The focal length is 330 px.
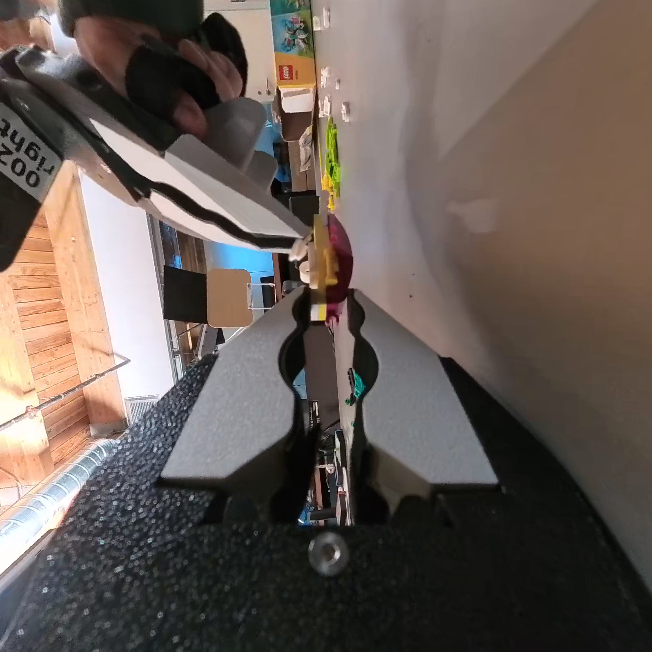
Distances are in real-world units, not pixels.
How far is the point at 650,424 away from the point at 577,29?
2.62 inches

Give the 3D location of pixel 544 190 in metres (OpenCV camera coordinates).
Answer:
(0.045, -0.028, 0.067)

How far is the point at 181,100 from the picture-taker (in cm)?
14.4

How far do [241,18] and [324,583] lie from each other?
4.96m

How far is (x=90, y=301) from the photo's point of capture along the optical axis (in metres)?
3.75

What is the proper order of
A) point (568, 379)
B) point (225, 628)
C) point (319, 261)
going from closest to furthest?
1. point (225, 628)
2. point (568, 379)
3. point (319, 261)

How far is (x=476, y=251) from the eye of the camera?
0.310 feet

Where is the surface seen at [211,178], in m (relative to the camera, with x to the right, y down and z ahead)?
(-0.048, -0.062, 0.137)

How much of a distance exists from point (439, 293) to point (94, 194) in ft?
15.18

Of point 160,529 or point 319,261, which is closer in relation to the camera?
point 160,529

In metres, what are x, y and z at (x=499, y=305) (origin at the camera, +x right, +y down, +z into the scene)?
(0.045, -0.006, 0.086)

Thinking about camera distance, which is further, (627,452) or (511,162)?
(511,162)

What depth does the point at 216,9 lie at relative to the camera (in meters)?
3.51

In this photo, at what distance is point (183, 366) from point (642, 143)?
15.489 ft

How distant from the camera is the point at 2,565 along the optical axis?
6.296ft

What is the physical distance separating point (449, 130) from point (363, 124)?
0.14m

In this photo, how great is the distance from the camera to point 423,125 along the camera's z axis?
123mm

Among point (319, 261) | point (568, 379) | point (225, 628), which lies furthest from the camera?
point (319, 261)

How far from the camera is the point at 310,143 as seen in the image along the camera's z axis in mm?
563

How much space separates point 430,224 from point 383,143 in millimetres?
81

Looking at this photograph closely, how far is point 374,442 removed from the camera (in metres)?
0.07

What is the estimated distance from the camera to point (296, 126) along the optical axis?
635mm

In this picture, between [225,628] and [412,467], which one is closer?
[225,628]
